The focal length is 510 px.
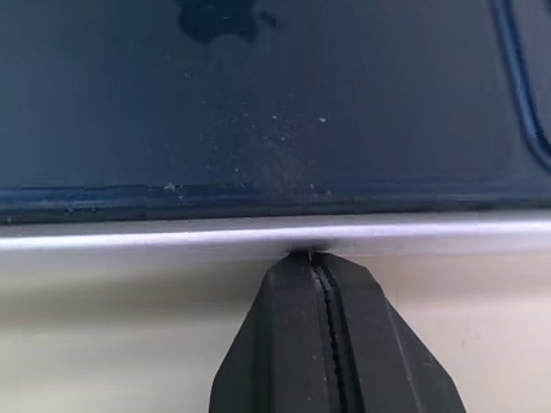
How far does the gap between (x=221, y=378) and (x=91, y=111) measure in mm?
49

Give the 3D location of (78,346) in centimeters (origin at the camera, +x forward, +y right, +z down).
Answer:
(9.2, -3.7, 2.6)

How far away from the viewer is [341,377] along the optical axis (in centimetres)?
6.3

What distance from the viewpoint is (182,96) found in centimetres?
9.0

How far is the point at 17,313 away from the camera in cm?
9.1

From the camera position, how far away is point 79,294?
0.305 feet

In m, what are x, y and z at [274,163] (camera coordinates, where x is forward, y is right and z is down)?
(0.089, 0.000, -0.007)

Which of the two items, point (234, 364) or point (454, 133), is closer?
point (234, 364)

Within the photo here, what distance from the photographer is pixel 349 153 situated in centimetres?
9.3

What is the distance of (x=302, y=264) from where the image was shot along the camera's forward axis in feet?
0.268

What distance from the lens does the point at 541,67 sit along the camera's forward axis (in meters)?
0.110

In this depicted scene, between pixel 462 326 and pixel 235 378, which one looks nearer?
pixel 235 378

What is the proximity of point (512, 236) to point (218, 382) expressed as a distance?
68 mm

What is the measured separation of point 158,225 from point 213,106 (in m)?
0.023

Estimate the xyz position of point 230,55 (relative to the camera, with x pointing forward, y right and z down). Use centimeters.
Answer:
(9.4, -0.8, -2.7)

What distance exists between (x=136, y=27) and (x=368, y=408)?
7.4 cm

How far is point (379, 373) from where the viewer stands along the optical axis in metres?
0.062

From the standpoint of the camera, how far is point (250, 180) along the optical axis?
0.285 ft

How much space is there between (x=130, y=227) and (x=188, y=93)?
0.083 ft

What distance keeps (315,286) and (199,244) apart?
2.3cm

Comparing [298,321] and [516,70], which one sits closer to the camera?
[298,321]
